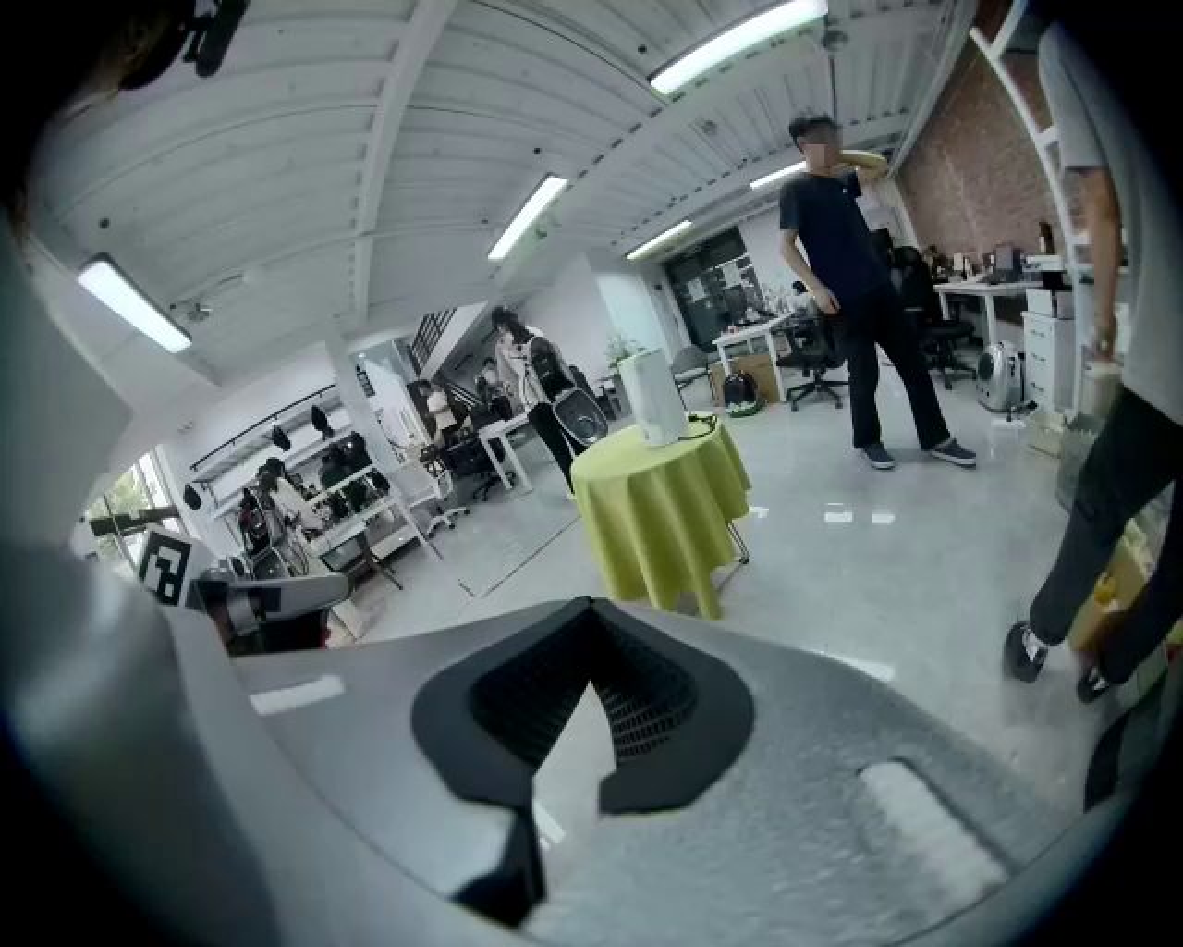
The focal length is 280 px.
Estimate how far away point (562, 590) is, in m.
1.335
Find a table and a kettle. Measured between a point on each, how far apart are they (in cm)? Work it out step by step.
Table: at (664, 498), depth ≈ 66.5 cm
Kettle: at (653, 396), depth ≈ 68.9 cm
Gap in the image plane ≈ 25.7 cm
Depth gap = 68.9 − 66.5 = 2.4 cm
Distance = √(gap in the image plane² + depth gap²) = √(25.7² + 2.4²) = 25.8 cm
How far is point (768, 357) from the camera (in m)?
2.327
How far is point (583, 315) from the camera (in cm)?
441.2
